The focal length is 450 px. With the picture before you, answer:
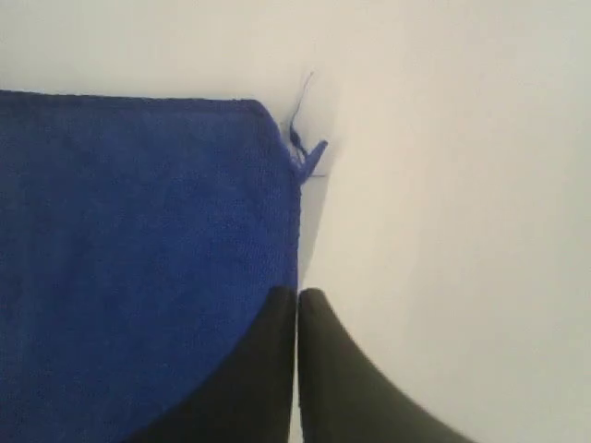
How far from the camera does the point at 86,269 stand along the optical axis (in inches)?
7.89

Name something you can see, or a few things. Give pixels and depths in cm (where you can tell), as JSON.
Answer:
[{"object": "towel", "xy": [139, 250], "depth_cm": 20.1}, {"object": "frayed corner thread", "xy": [295, 137]}]

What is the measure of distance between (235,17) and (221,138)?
56 millimetres

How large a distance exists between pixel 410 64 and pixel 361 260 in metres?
0.09

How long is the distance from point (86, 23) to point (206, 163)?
0.283 feet

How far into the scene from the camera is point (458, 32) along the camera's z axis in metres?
0.20

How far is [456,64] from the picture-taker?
0.20 metres

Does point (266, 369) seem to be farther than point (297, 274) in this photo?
No

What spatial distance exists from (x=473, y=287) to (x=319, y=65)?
4.58 inches

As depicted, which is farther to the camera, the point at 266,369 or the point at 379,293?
the point at 379,293

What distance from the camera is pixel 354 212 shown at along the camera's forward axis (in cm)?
19.8

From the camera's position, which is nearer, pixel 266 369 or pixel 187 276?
pixel 266 369

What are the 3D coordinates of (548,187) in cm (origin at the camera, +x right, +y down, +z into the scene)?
(10.7, -0.6, 19.3)

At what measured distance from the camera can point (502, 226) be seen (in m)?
0.19

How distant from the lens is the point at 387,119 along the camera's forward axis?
19.9 cm

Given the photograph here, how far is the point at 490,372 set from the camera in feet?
0.63

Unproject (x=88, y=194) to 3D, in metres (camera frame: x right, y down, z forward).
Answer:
(-0.091, -0.003, 0.202)

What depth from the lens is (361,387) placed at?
2.89 inches
